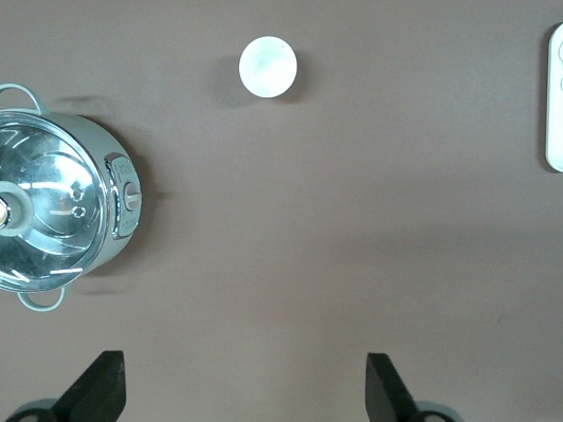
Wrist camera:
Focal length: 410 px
The range from the camera to point [355, 390] is 711 mm.
Between point [355, 390] and point [308, 328], the distance is 143 mm.
From where the picture was taken, point [346, 421] is about 721 mm away.
From the look of it, point [164, 104] is 638 mm from the camera.
The direct distance between point [164, 104] and point [346, 421] works out to 624 mm.
